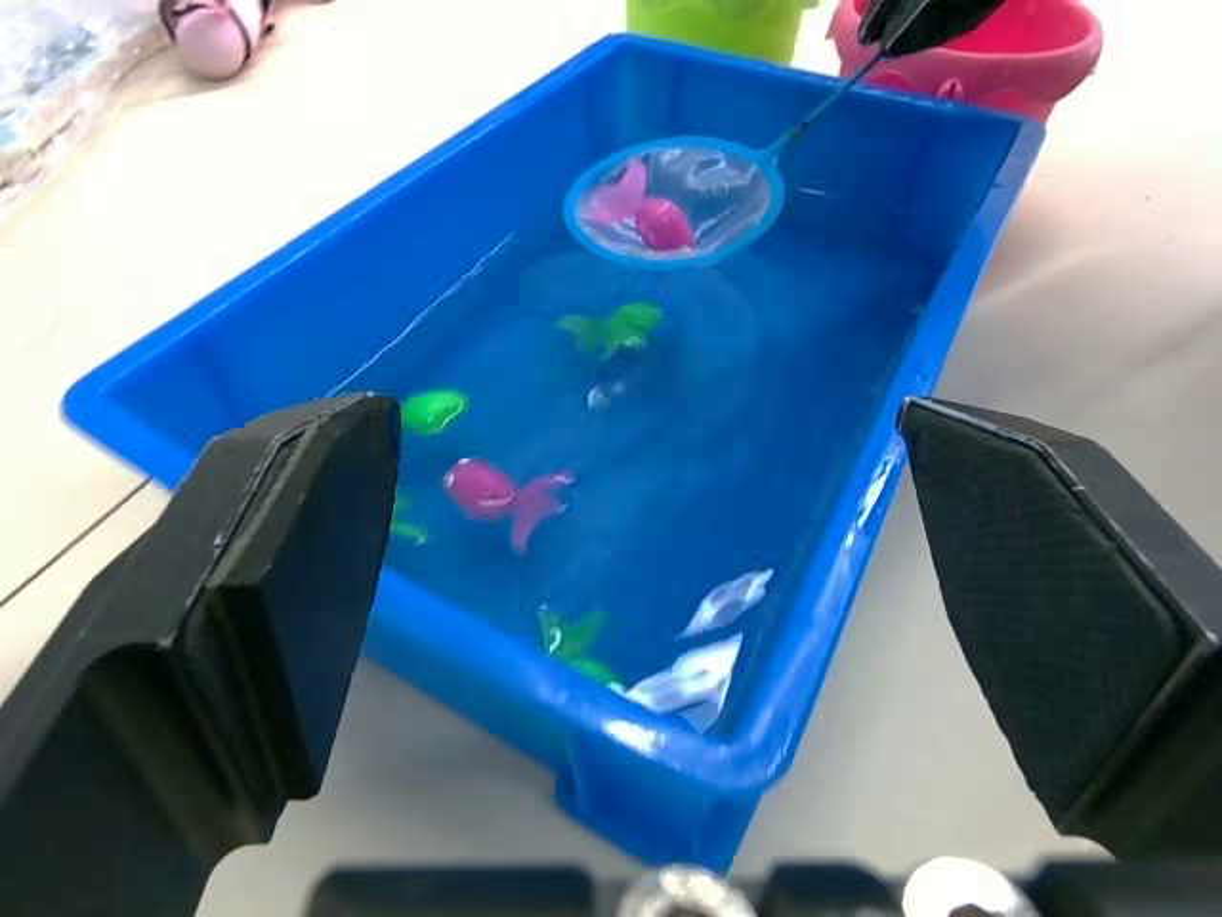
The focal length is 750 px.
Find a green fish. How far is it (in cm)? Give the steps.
Location: (625, 329)
Opposite edges: (577, 340), (659, 322)
Apparent span = √((659 − 577)² + (340 − 322)²) = 84 px
True span ≈ 3.2 cm
Depth = focal length × true span ÷ apparent span = 750 × 3.2 ÷ 84 = 28.6 cm
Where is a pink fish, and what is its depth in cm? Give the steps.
Location: (482, 488)
Opposite edges: (468, 459), (549, 516)
Apparent span = √((549 − 468)² + (516 − 459)²) = 99 px
True span ≈ 3.0 cm
Depth = focal length × true span ÷ apparent span = 750 × 3.0 ÷ 99 = 22.7 cm
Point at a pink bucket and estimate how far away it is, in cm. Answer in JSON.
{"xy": [990, 65], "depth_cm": 31.2}
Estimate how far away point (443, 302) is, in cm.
30.3
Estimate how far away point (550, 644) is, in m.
0.20
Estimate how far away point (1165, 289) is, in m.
0.33
